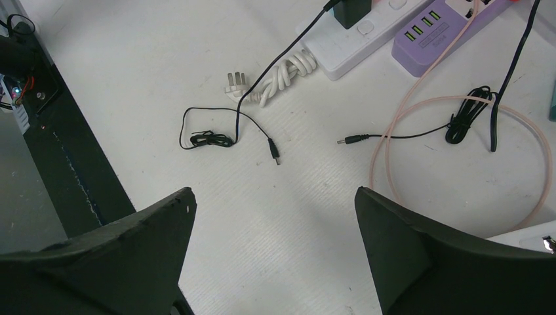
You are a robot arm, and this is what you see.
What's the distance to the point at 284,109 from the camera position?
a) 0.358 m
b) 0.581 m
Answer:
a
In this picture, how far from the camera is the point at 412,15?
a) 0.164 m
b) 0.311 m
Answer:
b
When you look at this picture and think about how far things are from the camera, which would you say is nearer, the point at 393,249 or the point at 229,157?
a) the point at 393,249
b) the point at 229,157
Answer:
a
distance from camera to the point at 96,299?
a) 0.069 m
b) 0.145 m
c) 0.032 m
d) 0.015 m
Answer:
a
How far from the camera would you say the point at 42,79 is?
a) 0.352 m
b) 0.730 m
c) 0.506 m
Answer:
c
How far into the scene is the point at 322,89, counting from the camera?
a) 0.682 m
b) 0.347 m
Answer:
b
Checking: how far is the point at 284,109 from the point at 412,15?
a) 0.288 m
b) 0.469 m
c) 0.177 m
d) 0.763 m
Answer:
c
